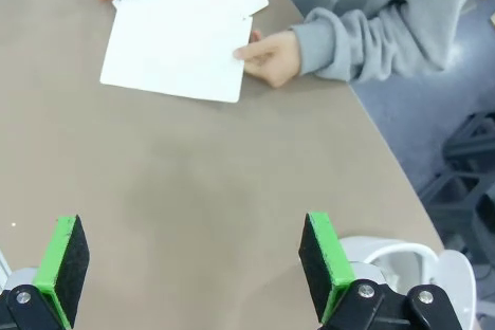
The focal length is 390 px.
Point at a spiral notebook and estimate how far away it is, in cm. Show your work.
Pixel: (183, 17)
Edge pixels: (113, 4), (251, 27)
Size in pixels = sqrt((251 - 113)**2 + (27 - 4)**2) = 140 px
True size ~ 22.1 cm
Depth = focal length * true size / size in pixels = 390 * 22.1 / 140 = 61.6 cm
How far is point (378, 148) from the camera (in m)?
0.571
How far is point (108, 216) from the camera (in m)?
0.517
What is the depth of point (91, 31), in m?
0.560
